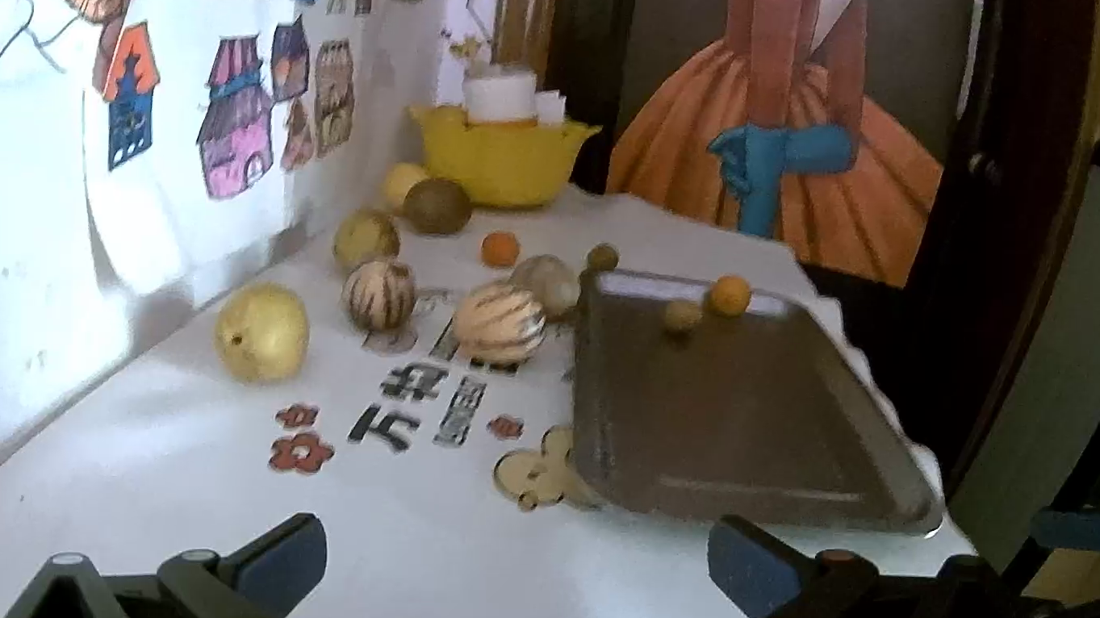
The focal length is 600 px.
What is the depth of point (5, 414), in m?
0.21
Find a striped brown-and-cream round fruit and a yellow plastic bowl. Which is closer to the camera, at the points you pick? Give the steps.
Striped brown-and-cream round fruit: pixel (500, 323), depth: about 33.6 cm
Yellow plastic bowl: pixel (504, 166), depth: about 59.6 cm
Comparison: 33.6 < 59.6
Closer to the camera: striped brown-and-cream round fruit
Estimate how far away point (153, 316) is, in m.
0.32
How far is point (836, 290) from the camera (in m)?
0.97
